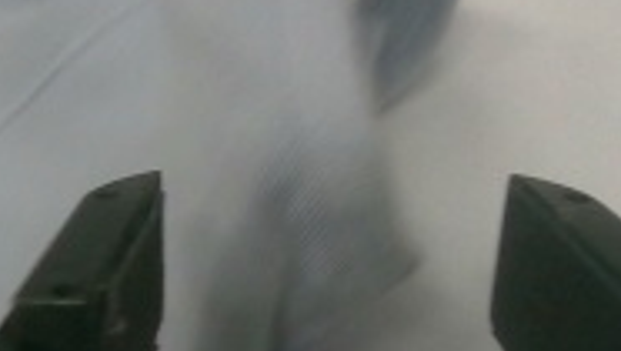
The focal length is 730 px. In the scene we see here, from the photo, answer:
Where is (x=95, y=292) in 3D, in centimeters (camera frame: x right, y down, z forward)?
(-2.2, 1.2, 7.2)

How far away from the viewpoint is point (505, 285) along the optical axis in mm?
99

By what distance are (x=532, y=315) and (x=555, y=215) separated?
13mm

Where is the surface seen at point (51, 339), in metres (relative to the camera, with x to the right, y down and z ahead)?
(-0.026, 0.016, 0.070)

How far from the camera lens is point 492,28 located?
0.239 metres

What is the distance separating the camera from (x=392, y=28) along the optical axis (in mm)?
208

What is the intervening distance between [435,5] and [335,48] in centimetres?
6.8

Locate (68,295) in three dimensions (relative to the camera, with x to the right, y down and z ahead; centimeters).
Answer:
(-2.4, 1.2, 7.1)

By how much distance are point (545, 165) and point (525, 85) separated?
0.030 metres

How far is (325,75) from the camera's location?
14.9 centimetres

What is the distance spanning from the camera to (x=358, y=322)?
0.609 ft

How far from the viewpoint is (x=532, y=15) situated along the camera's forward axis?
24.2 centimetres

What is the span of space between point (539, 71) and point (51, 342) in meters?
0.191

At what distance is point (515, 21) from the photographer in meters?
0.241

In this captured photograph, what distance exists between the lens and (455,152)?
214mm

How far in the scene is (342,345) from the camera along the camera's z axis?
0.182m
